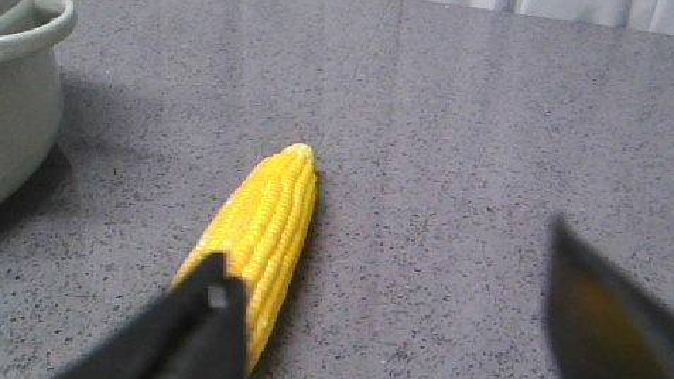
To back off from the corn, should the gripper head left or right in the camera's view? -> right
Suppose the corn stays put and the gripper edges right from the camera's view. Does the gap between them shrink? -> no
